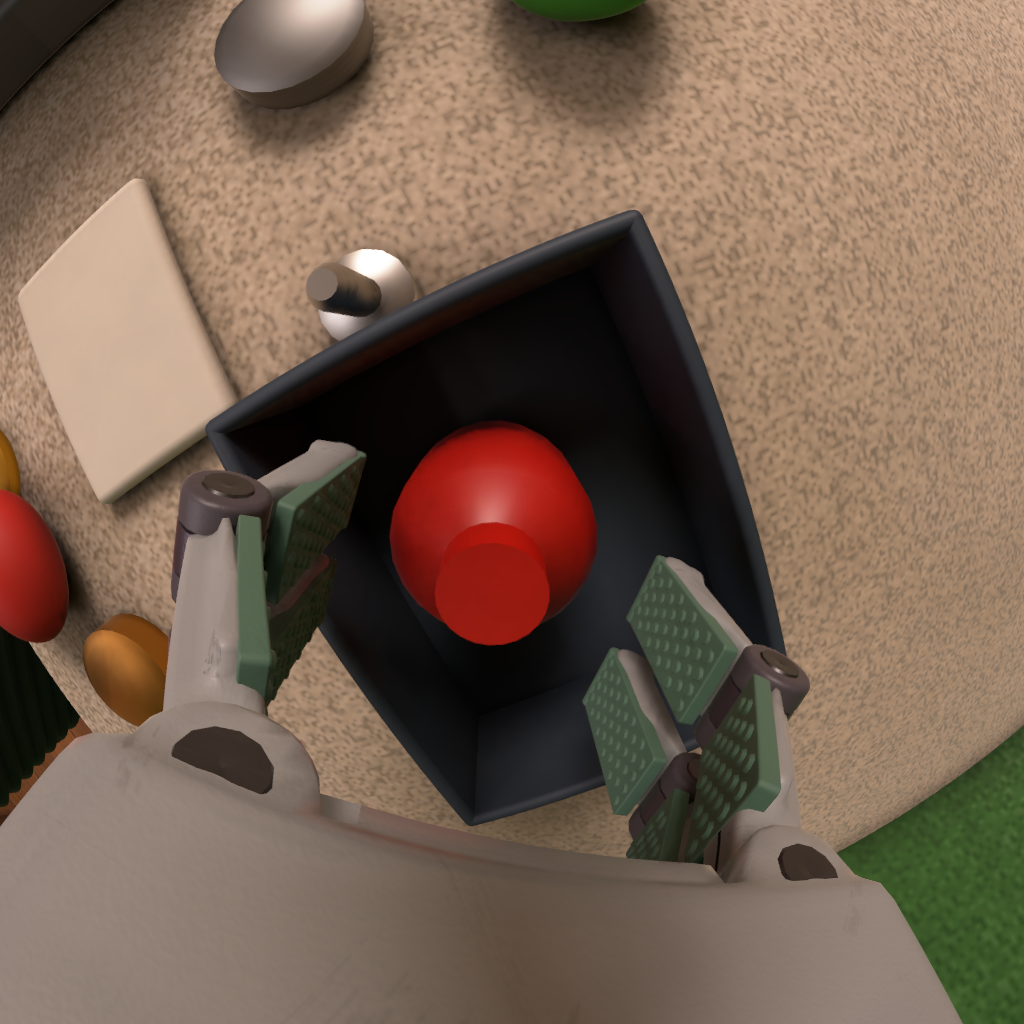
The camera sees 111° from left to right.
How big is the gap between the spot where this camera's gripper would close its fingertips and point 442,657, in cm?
12.3

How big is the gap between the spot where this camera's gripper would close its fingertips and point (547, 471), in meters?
0.045

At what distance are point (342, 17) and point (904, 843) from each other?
24.98 inches

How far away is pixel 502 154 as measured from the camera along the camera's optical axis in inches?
7.08

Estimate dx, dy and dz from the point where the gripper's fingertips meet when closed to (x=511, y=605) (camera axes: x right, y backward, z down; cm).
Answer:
(0.7, -0.2, -0.2)

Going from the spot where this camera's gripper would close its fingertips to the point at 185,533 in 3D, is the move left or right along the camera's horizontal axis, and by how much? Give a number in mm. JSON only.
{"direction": "left", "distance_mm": 44}

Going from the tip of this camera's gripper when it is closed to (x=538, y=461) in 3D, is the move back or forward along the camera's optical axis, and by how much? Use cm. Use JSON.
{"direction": "forward", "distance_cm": 2.3}

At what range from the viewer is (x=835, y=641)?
0.254 meters

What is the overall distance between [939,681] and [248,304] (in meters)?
0.464

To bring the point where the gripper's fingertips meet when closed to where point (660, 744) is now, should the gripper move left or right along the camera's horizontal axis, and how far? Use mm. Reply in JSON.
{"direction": "right", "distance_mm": 40}

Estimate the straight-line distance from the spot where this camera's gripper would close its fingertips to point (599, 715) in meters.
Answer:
0.044

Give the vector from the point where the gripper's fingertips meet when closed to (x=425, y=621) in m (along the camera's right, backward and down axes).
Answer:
(-0.032, -0.106, 0.025)

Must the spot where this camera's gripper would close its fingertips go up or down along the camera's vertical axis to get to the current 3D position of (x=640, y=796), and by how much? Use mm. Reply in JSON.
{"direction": "down", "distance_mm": 40}

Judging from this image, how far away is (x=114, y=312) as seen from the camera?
18.0 cm

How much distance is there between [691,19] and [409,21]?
0.126 m

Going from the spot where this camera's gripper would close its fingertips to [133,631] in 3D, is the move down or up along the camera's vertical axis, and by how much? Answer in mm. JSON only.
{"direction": "down", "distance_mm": 39}

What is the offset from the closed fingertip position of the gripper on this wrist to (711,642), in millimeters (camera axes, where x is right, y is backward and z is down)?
(47, 28, 1)

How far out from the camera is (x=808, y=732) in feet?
0.902

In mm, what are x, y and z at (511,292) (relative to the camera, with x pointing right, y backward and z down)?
(0, -166, -73)

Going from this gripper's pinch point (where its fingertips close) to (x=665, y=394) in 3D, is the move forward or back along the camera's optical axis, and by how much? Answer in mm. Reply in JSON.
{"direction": "forward", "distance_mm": 46}
